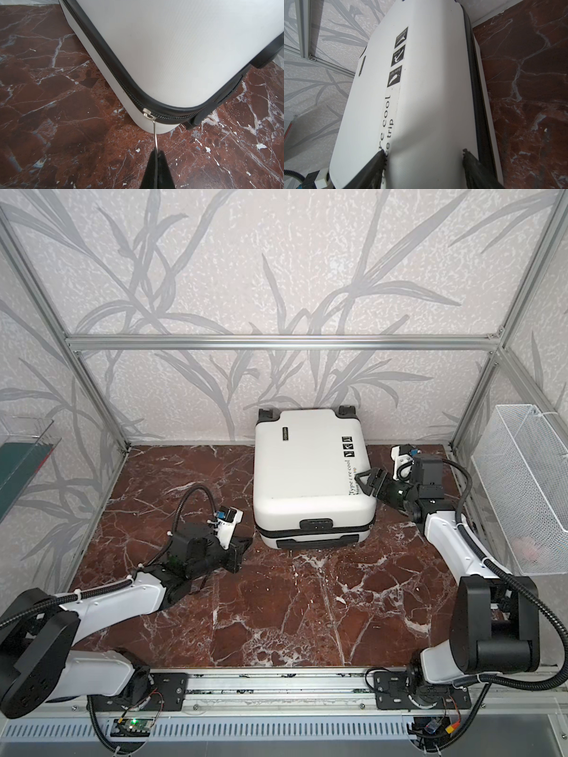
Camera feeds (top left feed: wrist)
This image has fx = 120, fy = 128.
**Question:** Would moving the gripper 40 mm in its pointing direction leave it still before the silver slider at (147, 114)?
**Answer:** nope

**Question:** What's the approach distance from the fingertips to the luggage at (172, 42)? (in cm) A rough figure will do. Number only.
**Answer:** 1

